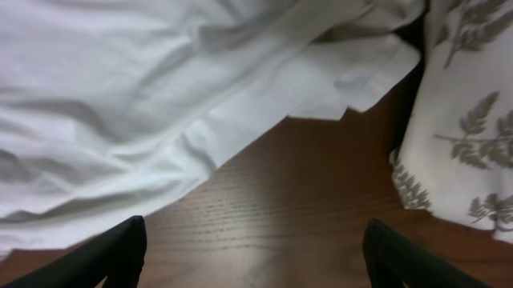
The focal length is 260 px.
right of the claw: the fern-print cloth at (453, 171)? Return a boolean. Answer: true
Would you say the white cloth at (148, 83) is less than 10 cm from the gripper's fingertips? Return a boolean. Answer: false
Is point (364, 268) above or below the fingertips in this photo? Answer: below
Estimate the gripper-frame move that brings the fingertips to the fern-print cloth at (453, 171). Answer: 14.2 cm right; 2.4 cm down; 8.8 cm forward
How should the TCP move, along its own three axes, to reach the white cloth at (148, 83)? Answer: 8.8 cm left; 2.7 cm up; 14.2 cm forward
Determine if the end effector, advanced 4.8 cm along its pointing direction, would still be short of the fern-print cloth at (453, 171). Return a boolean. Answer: true
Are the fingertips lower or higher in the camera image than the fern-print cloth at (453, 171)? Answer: lower
